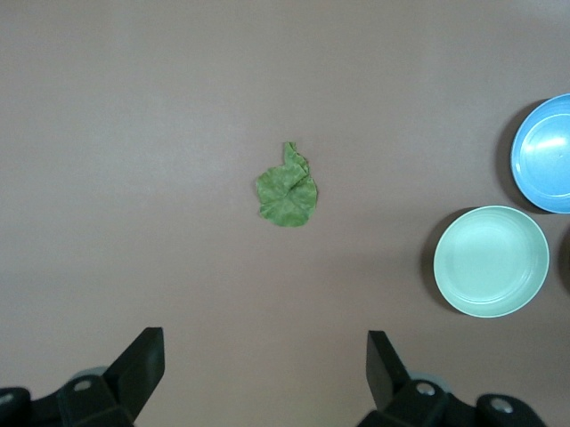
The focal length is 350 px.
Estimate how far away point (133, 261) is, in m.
0.620
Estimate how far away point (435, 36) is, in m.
0.571
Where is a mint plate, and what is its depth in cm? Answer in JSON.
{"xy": [491, 261], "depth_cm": 60.8}
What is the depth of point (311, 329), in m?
0.634
